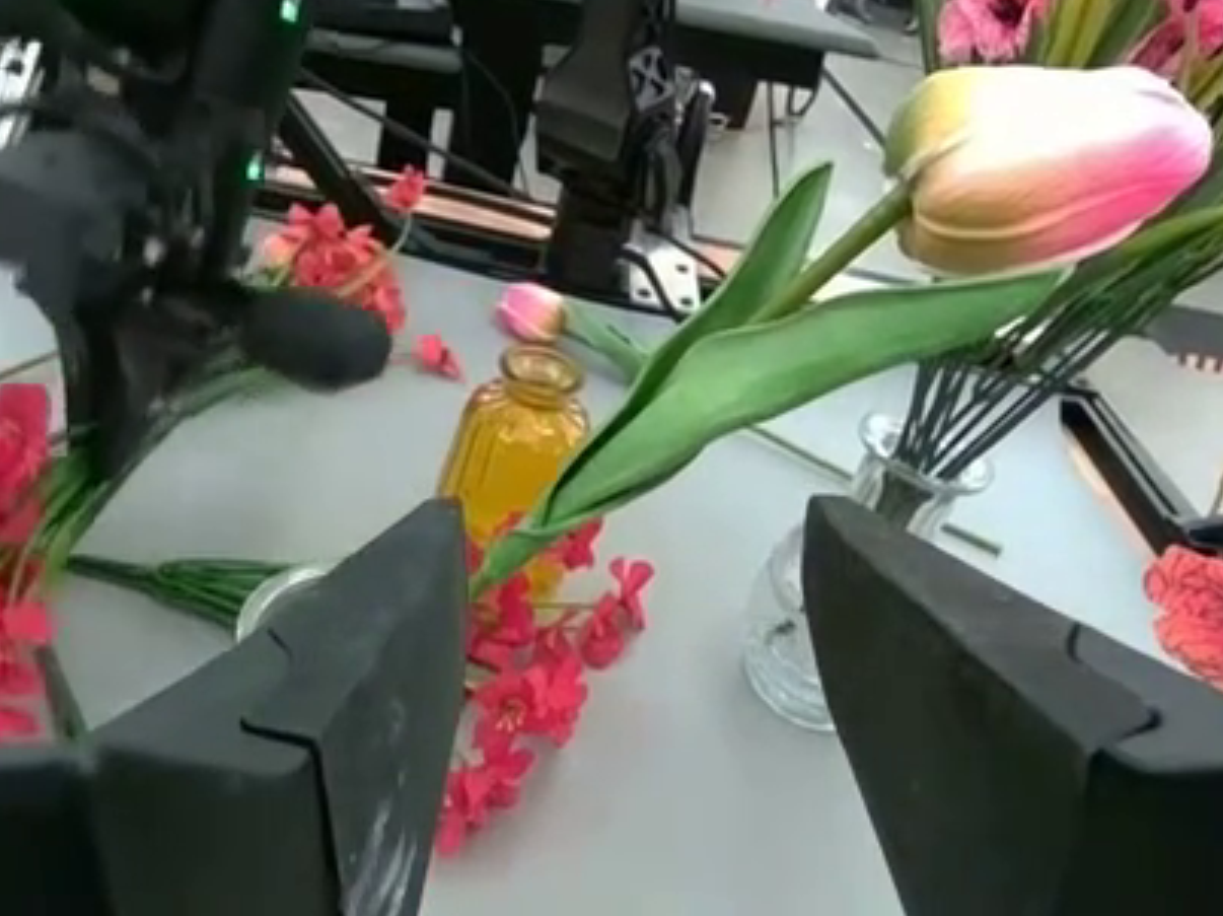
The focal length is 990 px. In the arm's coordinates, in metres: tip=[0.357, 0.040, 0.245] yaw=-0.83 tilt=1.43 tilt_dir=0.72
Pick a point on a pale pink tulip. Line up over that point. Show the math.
Pale pink tulip: at (1051, 156)
Spot straight below the gripper: below the picture
Gap right in the picture: about 0.053 m
Gap up in the picture: about 0.049 m
Picture right, in the arm's axes = (cos(yaw), sin(yaw)) = (cos(-0.83), sin(-0.83)) = (0.675, -0.738)
Picture up, in the arm's axes = (-sin(yaw), cos(yaw)) = (0.738, 0.675)
Move = gap right * picture right + gap up * picture up = 0.053 * (0.675, -0.738) + 0.049 * (0.738, 0.675) = (0.072, -0.006) m
Target = tip + move = (0.357, 0.040) + (0.072, -0.006) = (0.429, 0.034) m
Distance to move = sqrt(0.072^2 + (-0.006)^2) = 0.072 m
Lined up before the move (within 0.02 m)? 0.072 >= 0.02, so no
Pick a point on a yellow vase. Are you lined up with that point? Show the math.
Yellow vase: at (521, 427)
Spot straight below the gripper: below the picture
Gap right in the picture: about 0.008 m
Gap up in the picture: about 0.250 m
Picture right, in the arm's axes = (cos(yaw), sin(yaw)) = (cos(-0.83), sin(-0.83)) = (0.675, -0.738)
Picture up, in the arm's axes = (-sin(yaw), cos(yaw)) = (0.738, 0.675)
Move = gap right * picture right + gap up * picture up = 0.008 * (0.675, -0.738) + 0.250 * (0.738, 0.675) = (0.190, 0.163) m
Target = tip + move = (0.357, 0.040) + (0.190, 0.163) = (0.547, 0.203) m
Distance to move = sqrt(0.190^2 + 0.163^2) = 0.250 m
Lined up (within 0.02 m)? 0.250 >= 0.02, so no
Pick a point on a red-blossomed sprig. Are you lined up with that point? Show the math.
Red-blossomed sprig: at (555, 640)
Spot straight below the gripper: below the picture
Gap right in the picture: about 0.038 m
Gap up in the picture: about 0.212 m
Picture right, in the arm's axes = (cos(yaw), sin(yaw)) = (cos(-0.83), sin(-0.83)) = (0.675, -0.738)
Picture up, in the arm's axes = (-sin(yaw), cos(yaw)) = (0.738, 0.675)
Move = gap right * picture right + gap up * picture up = 0.038 * (0.675, -0.738) + 0.212 * (0.738, 0.675) = (0.182, 0.115) m
Target = tip + move = (0.357, 0.040) + (0.182, 0.115) = (0.539, 0.155) m
Distance to move = sqrt(0.182^2 + 0.115^2) = 0.215 m
Lined up (within 0.02 m)? 0.215 >= 0.02, so no
